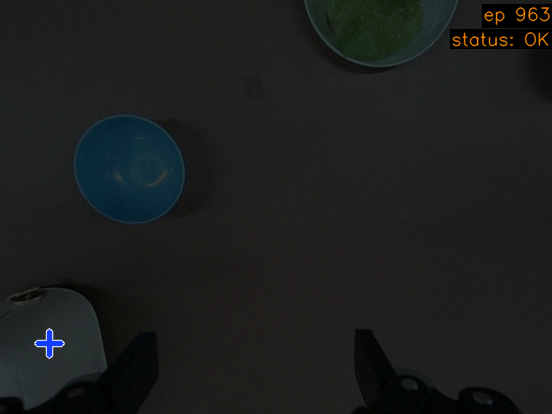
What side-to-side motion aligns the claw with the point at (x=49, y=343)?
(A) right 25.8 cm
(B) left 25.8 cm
(B)
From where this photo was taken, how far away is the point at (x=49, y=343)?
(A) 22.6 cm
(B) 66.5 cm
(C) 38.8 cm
(C)
